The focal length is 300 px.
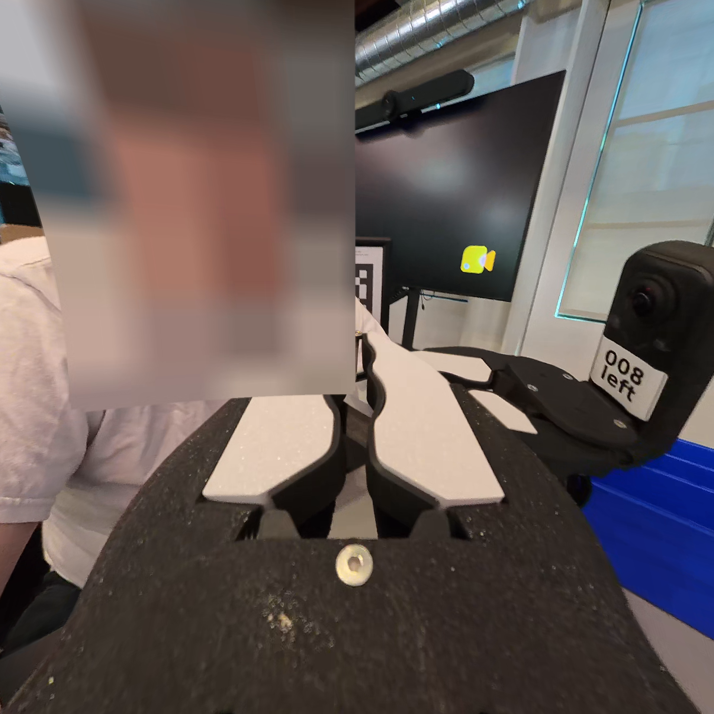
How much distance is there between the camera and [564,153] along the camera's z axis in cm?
217.3

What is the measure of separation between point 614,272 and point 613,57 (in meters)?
1.432

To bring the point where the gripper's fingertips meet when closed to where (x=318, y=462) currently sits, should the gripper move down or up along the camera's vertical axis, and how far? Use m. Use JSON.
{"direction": "down", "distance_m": 0.035}

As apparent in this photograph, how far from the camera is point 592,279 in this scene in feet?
7.659

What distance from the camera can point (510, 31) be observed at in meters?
2.382

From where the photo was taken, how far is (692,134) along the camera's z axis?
1894mm

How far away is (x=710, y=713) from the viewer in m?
0.214

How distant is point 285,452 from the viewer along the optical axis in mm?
72

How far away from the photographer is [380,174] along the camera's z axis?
188.8cm

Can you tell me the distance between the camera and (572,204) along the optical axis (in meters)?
2.304

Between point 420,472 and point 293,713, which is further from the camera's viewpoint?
point 420,472

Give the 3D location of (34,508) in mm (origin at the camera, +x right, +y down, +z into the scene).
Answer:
(-224, 105, 208)

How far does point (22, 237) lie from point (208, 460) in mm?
1921

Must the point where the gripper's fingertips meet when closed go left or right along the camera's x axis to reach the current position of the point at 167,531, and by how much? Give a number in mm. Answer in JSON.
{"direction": "left", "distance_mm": 35}

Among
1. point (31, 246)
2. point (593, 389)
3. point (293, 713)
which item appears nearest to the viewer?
point (293, 713)

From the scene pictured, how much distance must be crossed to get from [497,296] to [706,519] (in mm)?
1323

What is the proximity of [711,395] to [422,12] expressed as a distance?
3.269 metres

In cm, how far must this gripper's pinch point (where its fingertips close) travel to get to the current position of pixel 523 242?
164.0

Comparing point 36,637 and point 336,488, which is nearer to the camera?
point 336,488

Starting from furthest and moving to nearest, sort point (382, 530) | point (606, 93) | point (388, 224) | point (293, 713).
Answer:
point (606, 93) > point (388, 224) > point (382, 530) > point (293, 713)

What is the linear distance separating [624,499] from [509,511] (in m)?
0.334

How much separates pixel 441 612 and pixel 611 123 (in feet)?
10.620

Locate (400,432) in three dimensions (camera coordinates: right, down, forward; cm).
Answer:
(1.1, 2.0, 7.7)

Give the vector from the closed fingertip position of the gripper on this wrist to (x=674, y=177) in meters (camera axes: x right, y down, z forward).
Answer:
(2.092, -1.173, 1.834)

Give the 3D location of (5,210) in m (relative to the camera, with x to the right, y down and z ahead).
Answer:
(-1.569, -0.655, 1.337)

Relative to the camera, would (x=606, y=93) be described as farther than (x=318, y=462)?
Yes

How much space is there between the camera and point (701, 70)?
6.005ft
